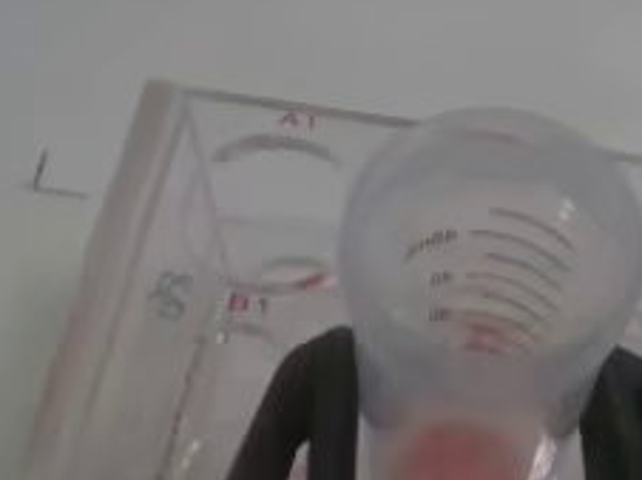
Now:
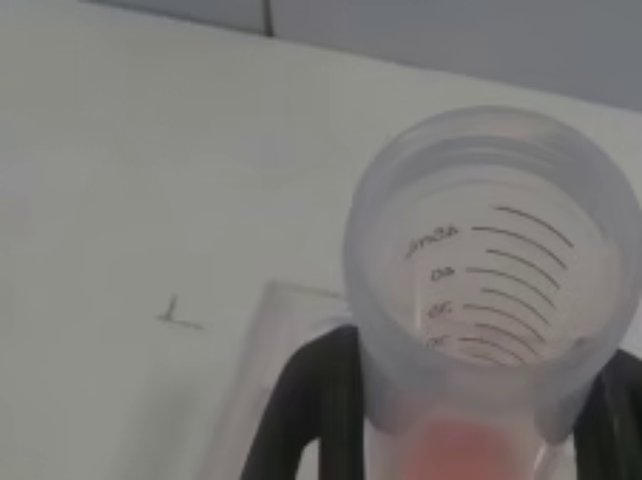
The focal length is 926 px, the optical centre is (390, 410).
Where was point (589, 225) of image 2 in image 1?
moved
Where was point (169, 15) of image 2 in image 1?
out of view
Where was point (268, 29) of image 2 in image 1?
out of view
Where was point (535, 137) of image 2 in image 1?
moved
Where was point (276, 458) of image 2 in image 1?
on the gripper
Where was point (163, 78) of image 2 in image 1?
out of view
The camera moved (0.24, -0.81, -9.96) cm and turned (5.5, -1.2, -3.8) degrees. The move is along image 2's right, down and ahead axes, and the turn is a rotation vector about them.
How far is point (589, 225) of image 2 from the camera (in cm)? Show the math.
Same point in image 1: it moved, so can't triangulate
Estimated depth ~ 11.0 cm
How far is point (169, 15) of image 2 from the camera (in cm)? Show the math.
Same point in image 1: out of view, so can't triangulate
Estimated depth ~ 40.3 cm
